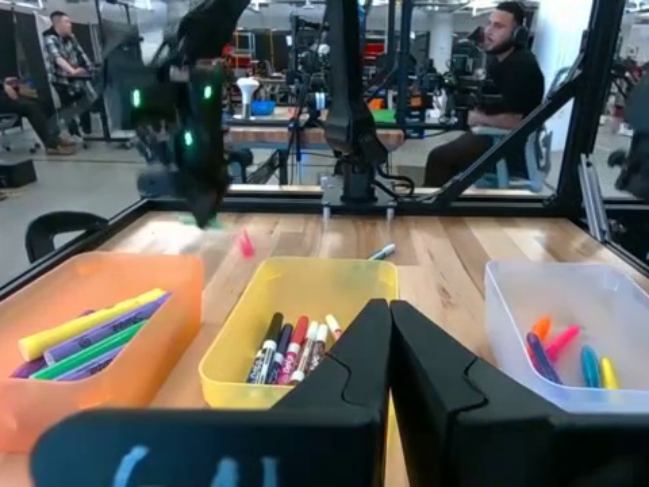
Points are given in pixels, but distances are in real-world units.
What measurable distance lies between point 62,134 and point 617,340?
4.906 metres

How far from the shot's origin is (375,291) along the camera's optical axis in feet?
1.381

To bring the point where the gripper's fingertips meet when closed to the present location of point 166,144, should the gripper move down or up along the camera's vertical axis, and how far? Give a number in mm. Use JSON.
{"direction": "up", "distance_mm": 141}

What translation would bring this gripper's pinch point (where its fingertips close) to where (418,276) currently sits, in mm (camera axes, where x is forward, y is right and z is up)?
(421, 98, -20)

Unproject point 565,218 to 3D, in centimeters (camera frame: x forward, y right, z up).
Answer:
(73.0, 41.9, 4.3)

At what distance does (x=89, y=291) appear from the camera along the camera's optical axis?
0.442 meters

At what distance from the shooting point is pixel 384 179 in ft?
2.540

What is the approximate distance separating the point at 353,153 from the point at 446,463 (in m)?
0.671

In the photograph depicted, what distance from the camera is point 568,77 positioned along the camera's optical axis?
660mm

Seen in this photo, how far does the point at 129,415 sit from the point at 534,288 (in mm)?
438

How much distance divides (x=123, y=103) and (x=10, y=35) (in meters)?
4.153

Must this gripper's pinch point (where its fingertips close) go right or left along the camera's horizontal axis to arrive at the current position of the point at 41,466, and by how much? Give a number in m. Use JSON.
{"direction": "left", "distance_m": 0.041}

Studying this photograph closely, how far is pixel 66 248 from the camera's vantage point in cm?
59.0

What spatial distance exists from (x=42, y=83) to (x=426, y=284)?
4.376 m

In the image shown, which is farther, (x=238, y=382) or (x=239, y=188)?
(x=239, y=188)

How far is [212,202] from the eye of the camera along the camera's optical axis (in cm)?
59.4

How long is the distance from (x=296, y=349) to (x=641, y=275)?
46.0cm

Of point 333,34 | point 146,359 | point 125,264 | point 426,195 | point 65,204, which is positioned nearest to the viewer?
point 146,359

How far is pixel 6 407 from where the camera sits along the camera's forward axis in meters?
0.276

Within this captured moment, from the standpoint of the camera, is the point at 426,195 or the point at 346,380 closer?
the point at 346,380

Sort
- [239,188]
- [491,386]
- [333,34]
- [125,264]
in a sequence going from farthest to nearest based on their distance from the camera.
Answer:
[239,188] > [333,34] > [125,264] > [491,386]

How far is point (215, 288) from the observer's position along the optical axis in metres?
0.511

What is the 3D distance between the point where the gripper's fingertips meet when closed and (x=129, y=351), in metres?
0.248

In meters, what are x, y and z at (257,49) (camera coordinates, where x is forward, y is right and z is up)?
(2.972, -0.442, 1.298)

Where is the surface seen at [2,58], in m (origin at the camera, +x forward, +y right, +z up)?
(3.614, -2.528, 1.452)

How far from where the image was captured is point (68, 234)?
0.655 meters

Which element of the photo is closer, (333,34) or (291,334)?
(291,334)
